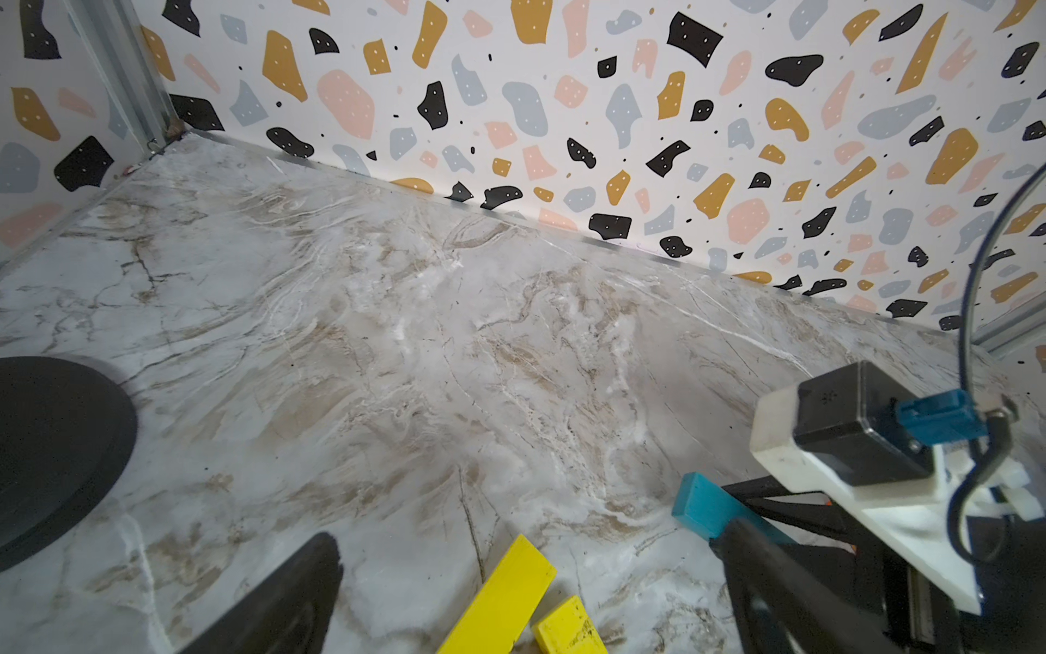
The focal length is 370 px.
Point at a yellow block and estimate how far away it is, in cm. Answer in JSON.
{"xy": [496, 618], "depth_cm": 20.0}
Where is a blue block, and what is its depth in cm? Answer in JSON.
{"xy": [706, 507], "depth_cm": 22.9}
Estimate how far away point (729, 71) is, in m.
0.364
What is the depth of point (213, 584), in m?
0.189
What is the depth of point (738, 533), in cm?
8.8
